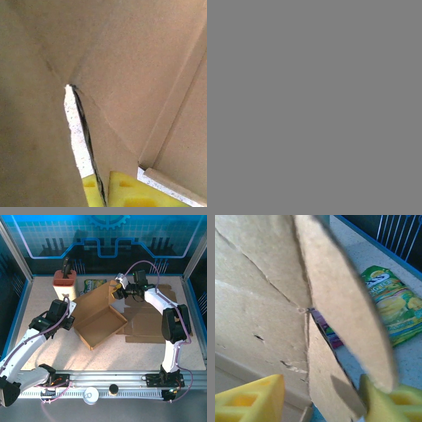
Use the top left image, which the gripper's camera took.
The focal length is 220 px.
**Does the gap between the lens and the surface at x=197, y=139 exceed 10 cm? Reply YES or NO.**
YES

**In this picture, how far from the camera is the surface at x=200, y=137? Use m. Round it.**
0.22 m

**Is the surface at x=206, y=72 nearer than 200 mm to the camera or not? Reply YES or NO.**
NO

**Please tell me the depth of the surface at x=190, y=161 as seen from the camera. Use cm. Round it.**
22 cm

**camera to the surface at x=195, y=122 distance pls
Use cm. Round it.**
23 cm

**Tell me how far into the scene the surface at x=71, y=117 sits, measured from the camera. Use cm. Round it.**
31 cm

